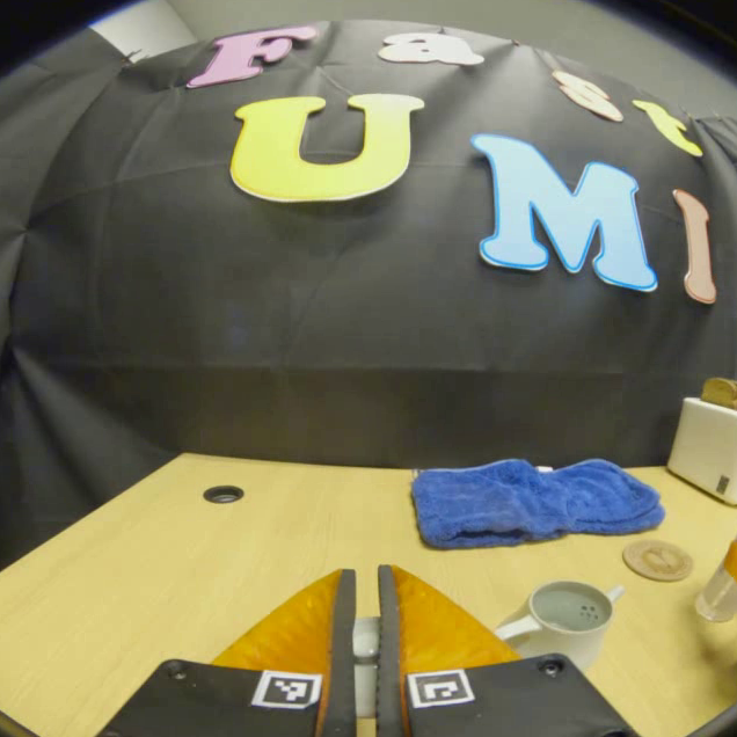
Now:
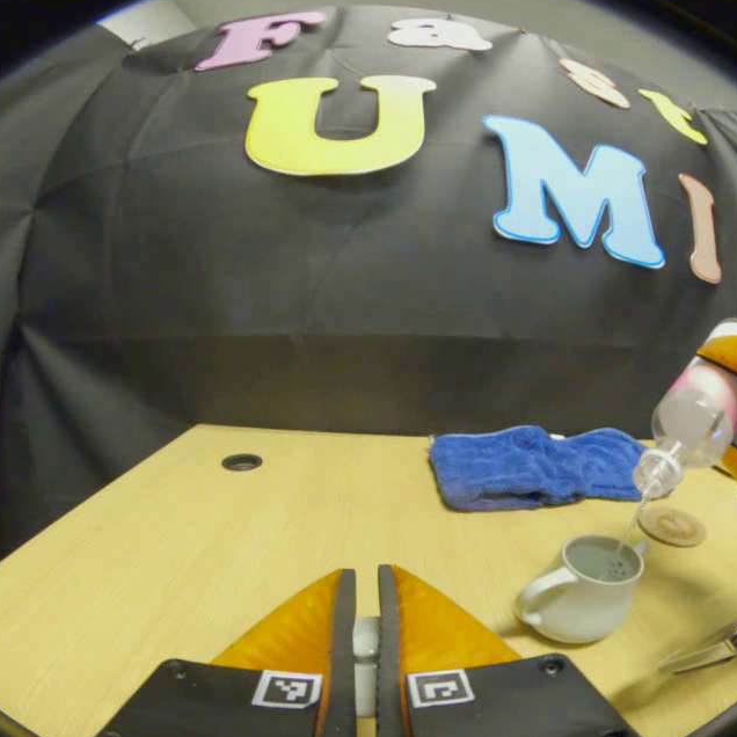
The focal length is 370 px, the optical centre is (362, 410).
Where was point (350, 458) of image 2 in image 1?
[331, 491]
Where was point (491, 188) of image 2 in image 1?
[479, 212]
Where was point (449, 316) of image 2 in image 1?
[433, 347]
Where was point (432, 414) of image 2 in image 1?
[414, 448]
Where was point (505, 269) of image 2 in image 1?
[492, 297]
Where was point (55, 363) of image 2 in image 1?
[44, 386]
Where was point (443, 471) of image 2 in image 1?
[423, 507]
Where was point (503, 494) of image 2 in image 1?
[482, 532]
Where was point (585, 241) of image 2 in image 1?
[575, 266]
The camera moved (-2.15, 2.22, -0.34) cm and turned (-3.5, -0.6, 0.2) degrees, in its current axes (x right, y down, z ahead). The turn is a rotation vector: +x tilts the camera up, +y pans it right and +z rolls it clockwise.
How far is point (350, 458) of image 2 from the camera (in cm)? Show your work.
Same point in image 1: (331, 491)
Lens distortion: too large to triangulate
Depth by eye ≈ 54.7 cm
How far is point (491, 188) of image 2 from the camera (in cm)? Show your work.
Same point in image 1: (479, 212)
Lens distortion: too large to triangulate
Depth by eye ≈ 50.6 cm
